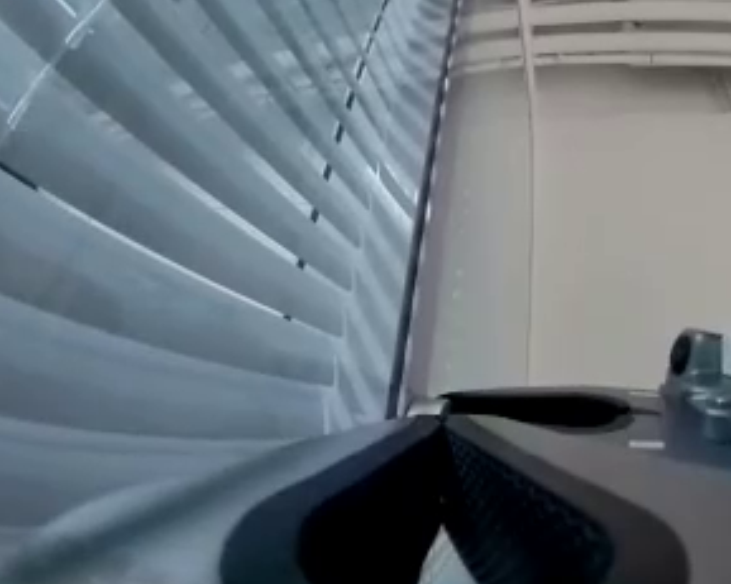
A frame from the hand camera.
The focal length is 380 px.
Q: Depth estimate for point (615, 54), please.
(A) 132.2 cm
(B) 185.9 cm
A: A
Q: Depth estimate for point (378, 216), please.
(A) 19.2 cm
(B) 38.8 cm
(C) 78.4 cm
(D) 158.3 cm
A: A
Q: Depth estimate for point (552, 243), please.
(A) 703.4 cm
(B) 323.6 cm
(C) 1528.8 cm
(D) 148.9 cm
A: D
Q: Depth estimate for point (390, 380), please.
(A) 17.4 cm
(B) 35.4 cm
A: A
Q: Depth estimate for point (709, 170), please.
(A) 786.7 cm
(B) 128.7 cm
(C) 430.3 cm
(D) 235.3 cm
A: B
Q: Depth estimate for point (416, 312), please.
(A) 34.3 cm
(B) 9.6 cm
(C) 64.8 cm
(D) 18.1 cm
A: D
